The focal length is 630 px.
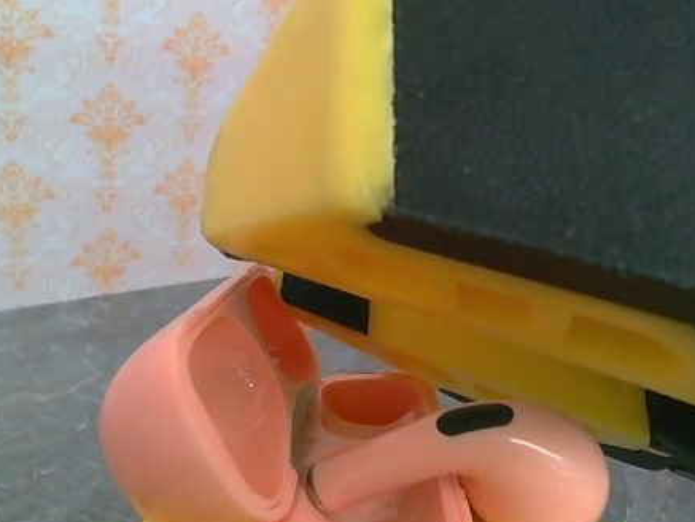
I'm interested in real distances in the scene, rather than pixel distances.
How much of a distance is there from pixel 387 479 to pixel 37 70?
49.6cm

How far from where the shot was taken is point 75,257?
54.6 cm

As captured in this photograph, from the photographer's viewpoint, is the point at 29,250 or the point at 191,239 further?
the point at 191,239

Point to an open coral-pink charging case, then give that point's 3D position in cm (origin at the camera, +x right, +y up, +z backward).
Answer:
[190,438], at (-1.3, -1.4, -5.0)

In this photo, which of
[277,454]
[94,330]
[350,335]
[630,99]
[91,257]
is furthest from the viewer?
[91,257]

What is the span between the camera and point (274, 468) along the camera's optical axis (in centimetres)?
6.4

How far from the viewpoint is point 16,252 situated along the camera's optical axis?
0.51 m

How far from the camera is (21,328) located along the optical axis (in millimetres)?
501

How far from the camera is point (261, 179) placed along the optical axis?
0.212ft

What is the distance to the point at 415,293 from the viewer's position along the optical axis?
2.48 inches

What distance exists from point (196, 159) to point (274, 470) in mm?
545

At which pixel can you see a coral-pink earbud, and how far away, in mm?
(500, 462), 62 mm

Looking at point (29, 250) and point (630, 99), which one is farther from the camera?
point (29, 250)

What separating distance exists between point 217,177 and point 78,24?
46.7cm

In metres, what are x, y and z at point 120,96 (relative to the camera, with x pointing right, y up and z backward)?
(-0.185, 0.134, -0.516)

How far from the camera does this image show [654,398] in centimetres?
8.5

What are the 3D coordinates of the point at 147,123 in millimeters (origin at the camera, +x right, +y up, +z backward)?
(-170, 116, -538)

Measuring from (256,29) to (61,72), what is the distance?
172mm

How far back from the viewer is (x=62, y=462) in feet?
1.25
